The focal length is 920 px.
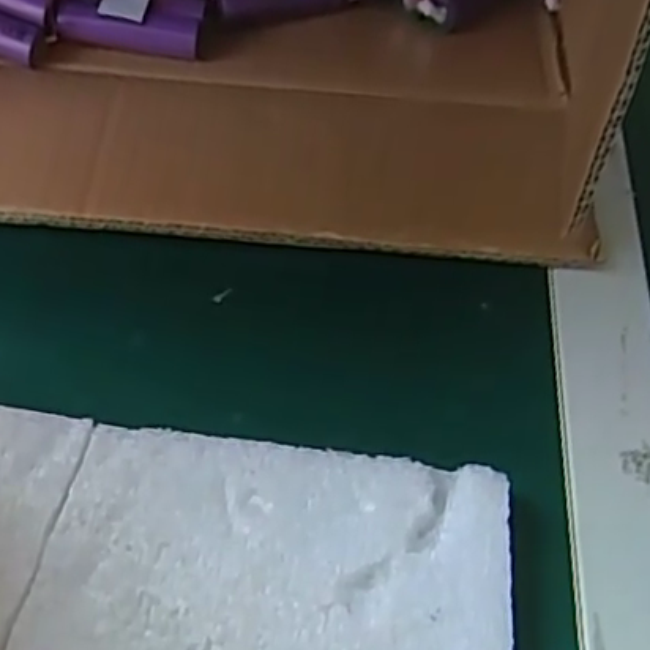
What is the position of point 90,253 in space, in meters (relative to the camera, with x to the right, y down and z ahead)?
(-0.095, -0.028, 0.376)

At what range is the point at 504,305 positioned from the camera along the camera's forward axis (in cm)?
37.5

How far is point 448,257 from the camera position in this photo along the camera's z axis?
385 mm

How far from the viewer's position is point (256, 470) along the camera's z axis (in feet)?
0.984

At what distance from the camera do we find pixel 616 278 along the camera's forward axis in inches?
15.30

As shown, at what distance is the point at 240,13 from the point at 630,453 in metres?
0.282

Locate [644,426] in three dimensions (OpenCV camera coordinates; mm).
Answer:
(117, 38, 336)

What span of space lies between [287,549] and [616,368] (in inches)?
6.11

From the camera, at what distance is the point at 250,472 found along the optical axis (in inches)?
11.78

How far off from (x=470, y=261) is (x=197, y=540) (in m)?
0.172

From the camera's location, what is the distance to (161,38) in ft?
1.460

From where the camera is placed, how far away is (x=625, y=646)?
0.920ft

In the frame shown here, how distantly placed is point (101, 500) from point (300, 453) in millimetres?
67

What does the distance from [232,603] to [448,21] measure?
32.9cm

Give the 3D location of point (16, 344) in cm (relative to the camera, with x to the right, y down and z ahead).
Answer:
(-11.3, 0.8, 33.7)

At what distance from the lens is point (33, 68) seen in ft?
1.441

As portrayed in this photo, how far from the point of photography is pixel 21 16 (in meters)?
0.431
